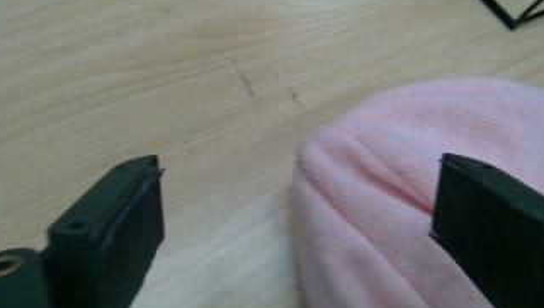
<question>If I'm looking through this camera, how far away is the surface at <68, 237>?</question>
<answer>I'd estimate 6.2 centimetres.</answer>
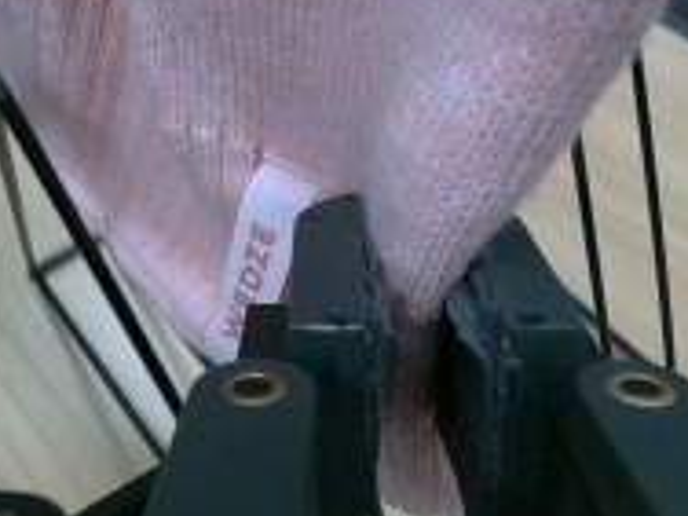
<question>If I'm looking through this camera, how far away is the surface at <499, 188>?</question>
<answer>I'd estimate 8.2 centimetres.</answer>
